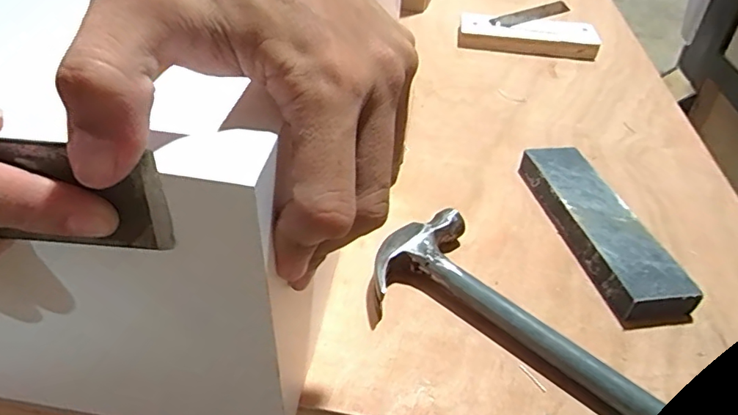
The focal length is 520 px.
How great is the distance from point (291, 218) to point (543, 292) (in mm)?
251

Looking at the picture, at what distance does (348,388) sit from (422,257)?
104mm

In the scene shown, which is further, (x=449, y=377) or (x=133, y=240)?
(x=449, y=377)

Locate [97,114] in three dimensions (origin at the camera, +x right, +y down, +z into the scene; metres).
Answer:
(-0.071, -0.024, 0.137)

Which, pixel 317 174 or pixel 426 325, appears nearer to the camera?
pixel 317 174

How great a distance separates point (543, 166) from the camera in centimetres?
45.8

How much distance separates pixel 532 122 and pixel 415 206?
0.673 feet

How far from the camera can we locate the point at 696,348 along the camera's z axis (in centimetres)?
33.1

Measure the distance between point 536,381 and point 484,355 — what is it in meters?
0.033

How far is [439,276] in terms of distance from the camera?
13.84 inches

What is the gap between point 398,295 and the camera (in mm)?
352

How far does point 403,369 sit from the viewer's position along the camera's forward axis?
30.9 centimetres

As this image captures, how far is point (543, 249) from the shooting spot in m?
0.401

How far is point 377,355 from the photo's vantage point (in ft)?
1.036

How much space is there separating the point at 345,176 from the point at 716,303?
32.7cm

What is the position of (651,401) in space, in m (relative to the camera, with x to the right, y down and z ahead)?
(0.152, 0.104, 0.280)

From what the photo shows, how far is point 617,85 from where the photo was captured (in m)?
0.654

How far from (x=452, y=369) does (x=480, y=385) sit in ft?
0.059

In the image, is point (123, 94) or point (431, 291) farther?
point (431, 291)

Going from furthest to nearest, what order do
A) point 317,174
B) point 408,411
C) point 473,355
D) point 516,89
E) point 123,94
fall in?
point 516,89 > point 473,355 > point 408,411 > point 317,174 > point 123,94

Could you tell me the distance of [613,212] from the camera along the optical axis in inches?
16.04

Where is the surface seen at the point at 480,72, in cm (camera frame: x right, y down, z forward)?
(14.5, -17.5, 67.4)

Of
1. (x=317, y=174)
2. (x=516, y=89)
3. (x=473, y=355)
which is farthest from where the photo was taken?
(x=516, y=89)
